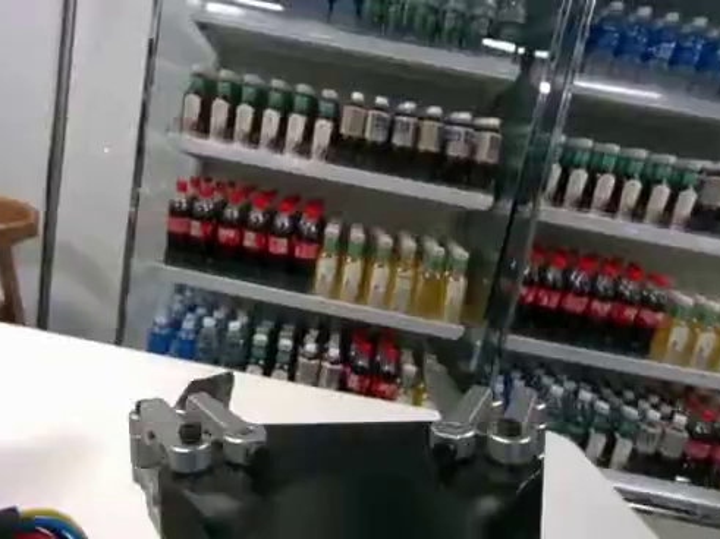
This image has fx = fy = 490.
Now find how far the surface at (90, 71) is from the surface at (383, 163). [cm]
127.1 cm
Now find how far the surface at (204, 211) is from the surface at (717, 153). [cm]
155.9 cm
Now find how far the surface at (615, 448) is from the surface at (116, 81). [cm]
208.5 cm
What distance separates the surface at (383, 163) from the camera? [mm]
1345 mm
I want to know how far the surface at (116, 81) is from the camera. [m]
1.787 m
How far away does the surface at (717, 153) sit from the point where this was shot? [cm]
157.3 cm
